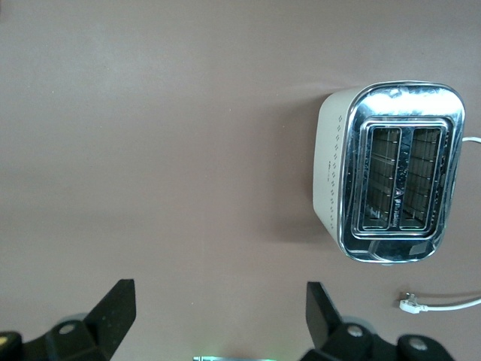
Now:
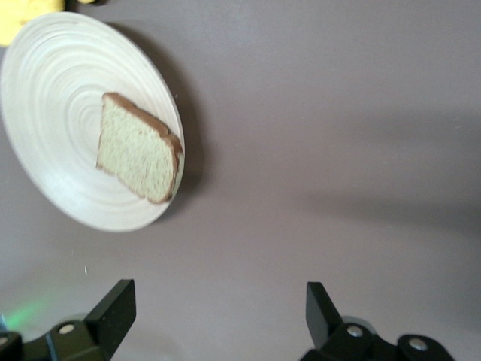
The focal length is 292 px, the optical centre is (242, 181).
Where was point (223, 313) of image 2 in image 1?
[98, 266]
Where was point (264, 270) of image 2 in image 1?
[128, 221]
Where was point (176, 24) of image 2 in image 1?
[52, 42]
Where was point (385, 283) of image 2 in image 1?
[208, 217]
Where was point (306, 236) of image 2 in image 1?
[154, 189]
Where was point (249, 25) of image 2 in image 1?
[104, 47]
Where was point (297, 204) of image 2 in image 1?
[145, 166]
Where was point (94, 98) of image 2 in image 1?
out of view
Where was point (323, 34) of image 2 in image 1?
[150, 56]
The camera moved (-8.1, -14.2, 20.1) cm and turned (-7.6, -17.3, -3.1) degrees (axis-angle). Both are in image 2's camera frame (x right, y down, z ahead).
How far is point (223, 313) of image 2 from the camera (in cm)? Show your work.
Match in image 1: (98, 266)
Lens distortion: small
With the camera's turn undone = (98, 266) rotated by (7.6, 17.3, 3.1) degrees = (196, 215)
Shift in y = 215 − 313 = -98 px
Pixels from centre = 215 − 181 = 34 px
Depth = (focal length × move down − pixels from centre × move ahead) / shift = (292 × (-14.2) − 34 × 20.1) / (-98) = (-4146.4 − 683.4) / (-98) = -4829.8 / (-98) = 49.3 cm
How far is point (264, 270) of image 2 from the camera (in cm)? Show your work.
Match in image 1: (128, 221)
Lens distortion: small
With the camera's turn undone = (128, 221) rotated by (7.6, 17.3, 3.1) degrees = (221, 177)
Shift in y = 177 − 270 = -93 px
Pixels from centre = 177 − 181 = -4 px
Depth = (focal length × move down − pixels from centre × move ahead) / shift = (292 × (-14.2) − (-4) × 20.1) / (-93) = (-4146.4 − (-80.4)) / (-93) = -4066 / (-93) = 43.7 cm
